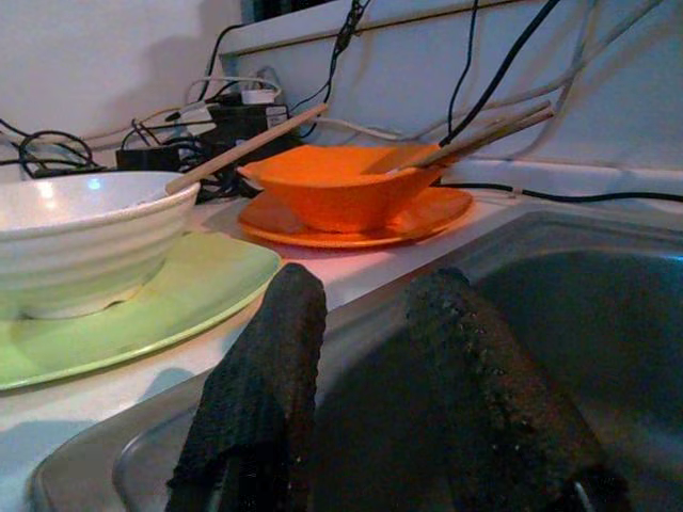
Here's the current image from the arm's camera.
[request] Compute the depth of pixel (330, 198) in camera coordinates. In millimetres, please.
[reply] Around 318 millimetres
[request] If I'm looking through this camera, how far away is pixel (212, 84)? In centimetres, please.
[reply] Around 77.8 centimetres
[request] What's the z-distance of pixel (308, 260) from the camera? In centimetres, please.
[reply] Around 32.0 centimetres
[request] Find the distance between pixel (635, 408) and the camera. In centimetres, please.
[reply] Around 32.4 centimetres
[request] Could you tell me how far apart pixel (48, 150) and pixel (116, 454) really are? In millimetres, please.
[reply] Around 644 millimetres
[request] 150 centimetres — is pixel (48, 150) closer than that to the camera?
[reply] Yes
